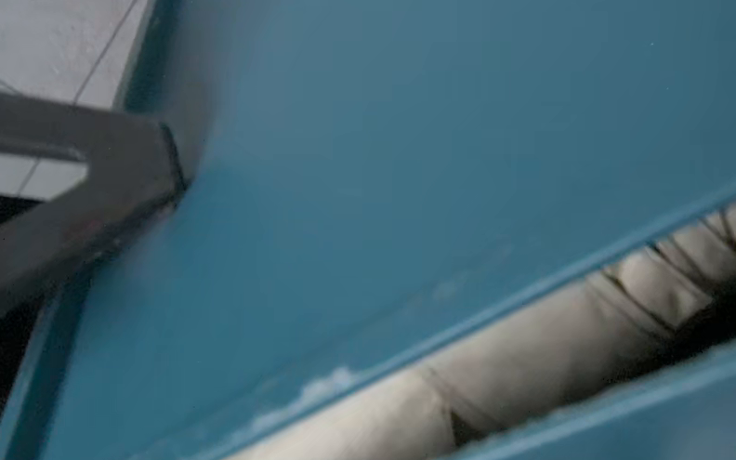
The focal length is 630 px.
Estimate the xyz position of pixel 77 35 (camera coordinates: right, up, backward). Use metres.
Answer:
(-0.213, 0.139, -0.578)

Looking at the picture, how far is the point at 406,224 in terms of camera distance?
2.94 inches

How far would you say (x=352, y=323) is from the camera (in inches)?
2.87

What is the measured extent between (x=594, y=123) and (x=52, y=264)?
0.343 feet

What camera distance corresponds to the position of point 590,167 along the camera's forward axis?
0.183 feet

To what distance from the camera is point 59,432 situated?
0.428 ft

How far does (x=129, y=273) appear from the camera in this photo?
0.136 metres

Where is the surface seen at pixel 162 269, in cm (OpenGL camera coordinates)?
(-3.4, -0.7, -12.5)

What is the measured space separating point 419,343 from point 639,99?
30 mm

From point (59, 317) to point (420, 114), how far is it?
0.317 feet

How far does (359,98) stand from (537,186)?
0.046m

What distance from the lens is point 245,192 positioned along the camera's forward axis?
0.114m

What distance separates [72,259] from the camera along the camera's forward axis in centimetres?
13.3

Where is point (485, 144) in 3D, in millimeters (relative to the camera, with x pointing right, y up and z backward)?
(14, 9, -71)

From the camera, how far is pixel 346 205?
3.49 inches

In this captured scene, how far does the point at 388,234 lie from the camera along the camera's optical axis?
0.077 meters

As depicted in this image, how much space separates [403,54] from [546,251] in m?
0.051
